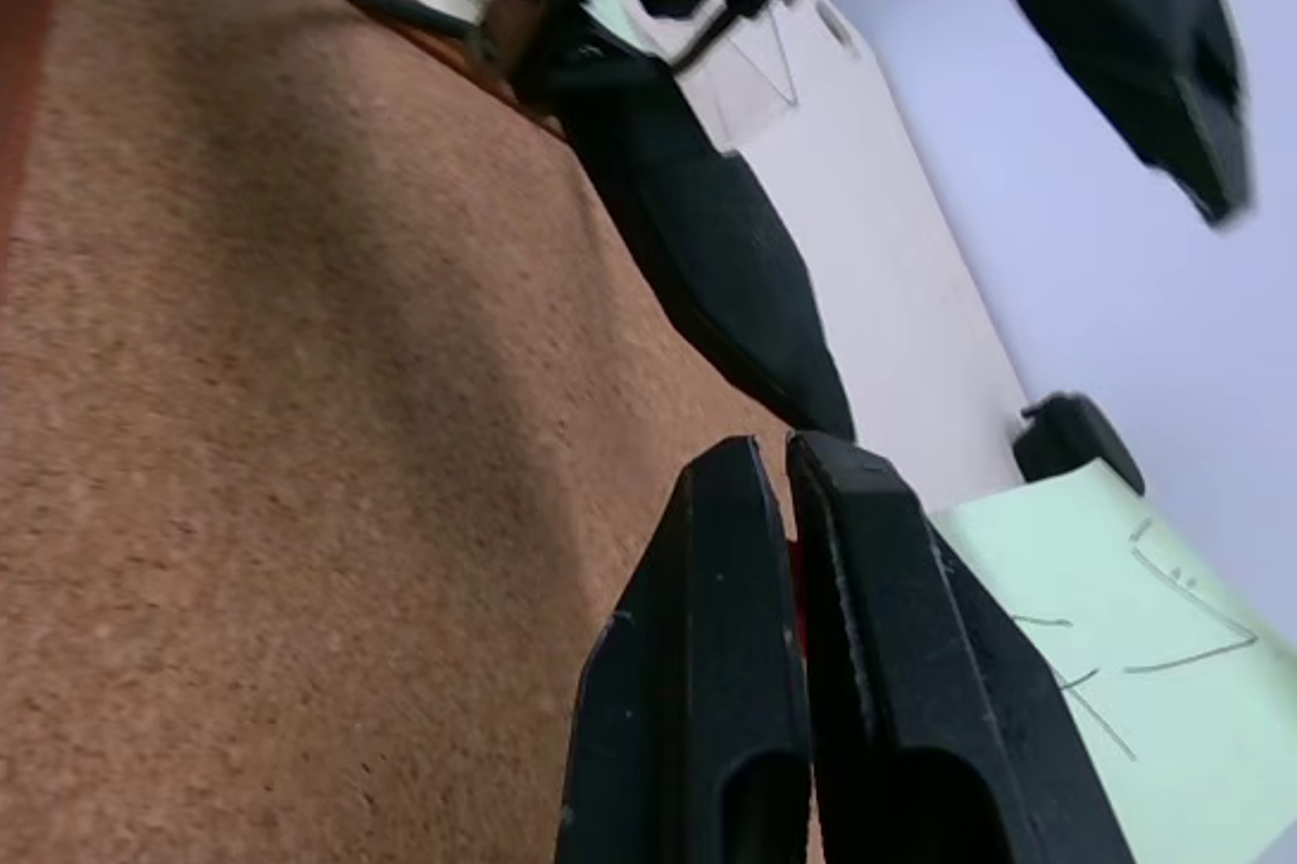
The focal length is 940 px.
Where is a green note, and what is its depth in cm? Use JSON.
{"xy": [1212, 731], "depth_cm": 16.3}
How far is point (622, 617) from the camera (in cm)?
7.1
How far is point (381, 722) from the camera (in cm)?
14.4
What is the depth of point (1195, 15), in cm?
11.2
